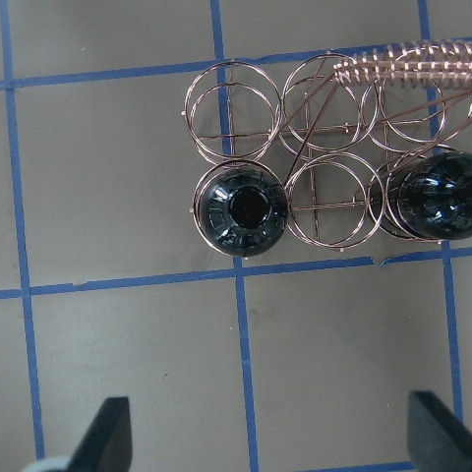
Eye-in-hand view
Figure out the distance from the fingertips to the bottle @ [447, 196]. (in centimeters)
25.4
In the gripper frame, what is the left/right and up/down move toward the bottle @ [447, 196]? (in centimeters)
right: 15.1; up: 7.1
